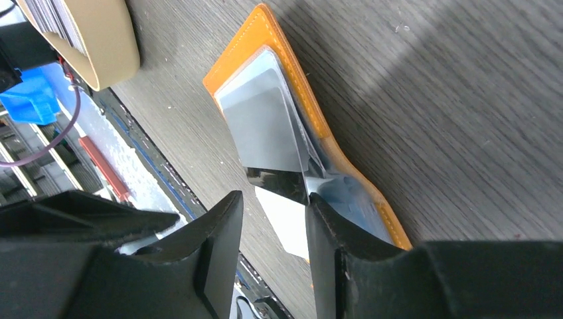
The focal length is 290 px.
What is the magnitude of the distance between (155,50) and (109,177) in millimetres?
657

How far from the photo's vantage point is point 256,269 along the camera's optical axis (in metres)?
0.344

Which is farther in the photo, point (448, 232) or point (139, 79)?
point (139, 79)

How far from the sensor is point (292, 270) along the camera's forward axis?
10.54 inches

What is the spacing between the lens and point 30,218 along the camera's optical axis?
6.04 inches

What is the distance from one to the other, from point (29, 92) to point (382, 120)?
3.049 feet

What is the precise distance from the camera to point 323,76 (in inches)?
5.02

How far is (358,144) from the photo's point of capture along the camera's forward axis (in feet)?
0.438

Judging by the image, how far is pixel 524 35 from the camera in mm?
75

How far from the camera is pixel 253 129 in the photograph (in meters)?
0.151

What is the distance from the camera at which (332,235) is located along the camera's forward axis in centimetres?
8.6

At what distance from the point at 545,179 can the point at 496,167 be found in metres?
0.013

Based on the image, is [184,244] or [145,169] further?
[145,169]

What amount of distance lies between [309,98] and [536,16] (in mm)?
71

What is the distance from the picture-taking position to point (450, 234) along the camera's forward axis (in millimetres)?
123

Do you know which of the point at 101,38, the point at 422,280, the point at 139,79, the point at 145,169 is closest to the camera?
the point at 422,280

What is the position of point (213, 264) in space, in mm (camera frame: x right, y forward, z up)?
(-18, 81, -28)

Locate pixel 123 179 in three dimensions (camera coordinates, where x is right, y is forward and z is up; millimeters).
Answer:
(-398, 734, -43)

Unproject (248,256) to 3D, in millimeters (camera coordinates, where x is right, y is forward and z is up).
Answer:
(-35, 341, -111)

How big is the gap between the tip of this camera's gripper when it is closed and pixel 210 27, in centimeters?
10.4

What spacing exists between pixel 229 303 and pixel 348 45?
0.358ft

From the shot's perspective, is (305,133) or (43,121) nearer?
(305,133)

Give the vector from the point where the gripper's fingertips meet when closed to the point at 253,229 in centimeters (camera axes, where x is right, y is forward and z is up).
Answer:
(-2.1, 13.4, -4.7)

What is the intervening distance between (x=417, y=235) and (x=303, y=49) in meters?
0.102

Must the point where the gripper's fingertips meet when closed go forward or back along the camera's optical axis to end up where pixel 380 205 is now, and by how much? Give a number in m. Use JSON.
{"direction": "back", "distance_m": 0.022}

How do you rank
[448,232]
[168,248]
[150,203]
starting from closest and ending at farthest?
1. [168,248]
2. [448,232]
3. [150,203]

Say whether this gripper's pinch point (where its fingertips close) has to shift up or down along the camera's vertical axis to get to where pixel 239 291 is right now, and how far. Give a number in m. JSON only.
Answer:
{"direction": "down", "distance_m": 0.171}
